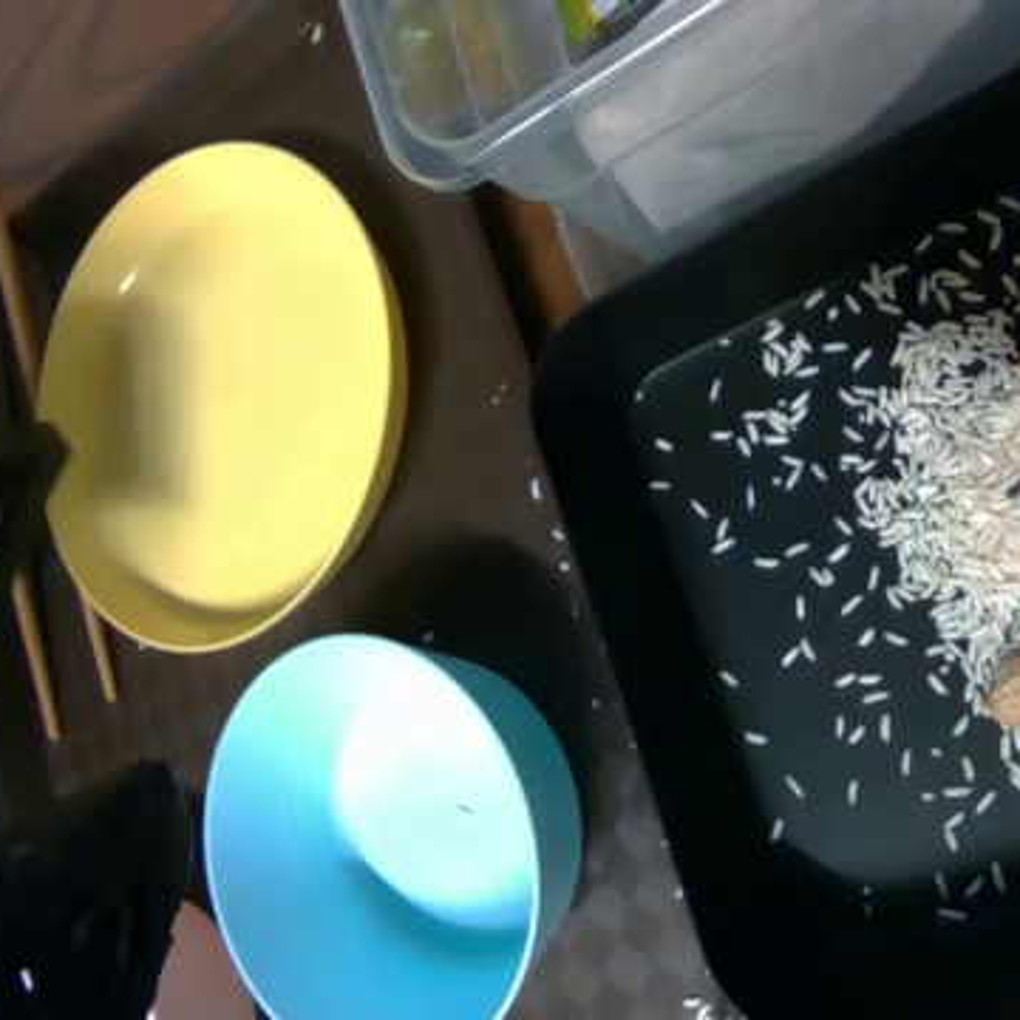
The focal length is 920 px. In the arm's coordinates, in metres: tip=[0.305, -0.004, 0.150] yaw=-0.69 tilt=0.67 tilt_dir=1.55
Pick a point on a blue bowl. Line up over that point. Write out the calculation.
Blue bowl: at (395, 808)
Where the gripper would land: (904, 689)
Offset right in the picture ~ -0.161 m
Offset up in the picture ~ -0.047 m
Picture right, in the arm's axes = (cos(yaw), sin(yaw)) = (cos(-0.69), sin(-0.69)) = (0.771, -0.637)
Picture up, in the arm's axes = (-sin(yaw), cos(yaw)) = (0.637, 0.771)
Move = offset right * picture right + offset up * picture up = -0.161 * (0.771, -0.637) + (-0.047) * (0.637, 0.771) = (-0.154, 0.066) m
Target = tip + move = (0.305, -0.004) + (-0.154, 0.066) = (0.151, 0.062) m
Length of the move = sqrt((-0.154)**2 + 0.066**2) = 0.168 m
Lined up before the move (within 0.02 m)? 0.168 >= 0.02, so no
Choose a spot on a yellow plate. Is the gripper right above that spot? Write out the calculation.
Yellow plate: at (225, 352)
Where the gripper would land: (904, 689)
Offset right in the picture ~ -0.246 m
Offset up in the picture ~ 0.112 m
Picture right, in the arm's axes = (cos(yaw), sin(yaw)) = (cos(-0.69), sin(-0.69)) = (0.771, -0.637)
Picture up, in the arm's axes = (-sin(yaw), cos(yaw)) = (0.637, 0.771)
Move = offset right * picture right + offset up * picture up = -0.246 * (0.771, -0.637) + 0.112 * (0.637, 0.771) = (-0.118, 0.243) m
Target = tip + move = (0.305, -0.004) + (-0.118, 0.243) = (0.187, 0.239) m
Length of the move = sqrt((-0.118)**2 + 0.243**2) = 0.270 m
Lined up (within 0.02 m)? 0.270 >= 0.02, so no
